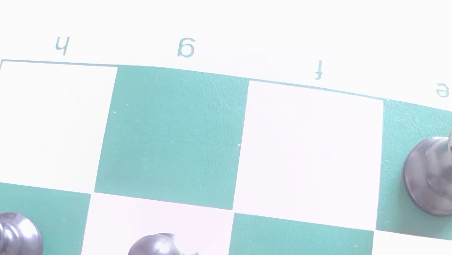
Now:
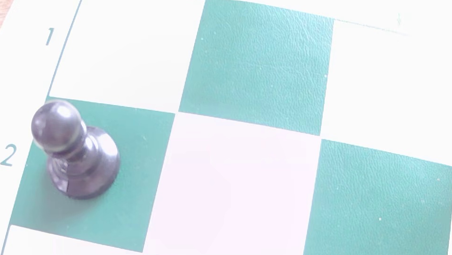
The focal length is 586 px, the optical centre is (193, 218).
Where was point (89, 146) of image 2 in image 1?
[11, 238]
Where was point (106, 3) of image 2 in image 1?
[22, 76]
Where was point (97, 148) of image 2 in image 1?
[19, 238]
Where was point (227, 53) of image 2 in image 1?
[140, 127]
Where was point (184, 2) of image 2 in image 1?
[97, 71]
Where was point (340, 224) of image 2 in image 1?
out of view
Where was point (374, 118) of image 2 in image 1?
[288, 186]
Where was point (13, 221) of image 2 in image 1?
out of view
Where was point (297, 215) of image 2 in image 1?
out of view
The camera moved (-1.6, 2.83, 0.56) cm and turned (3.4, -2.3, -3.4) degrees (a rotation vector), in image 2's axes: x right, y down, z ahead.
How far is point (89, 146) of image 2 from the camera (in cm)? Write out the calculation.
Match in image 1: (11, 238)
Lens distortion: too large to triangulate
Estimated depth ≈ 13.8 cm
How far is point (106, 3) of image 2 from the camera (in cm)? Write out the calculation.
Match in image 1: (22, 76)
Lens distortion: too large to triangulate
Estimated depth ≈ 16.0 cm
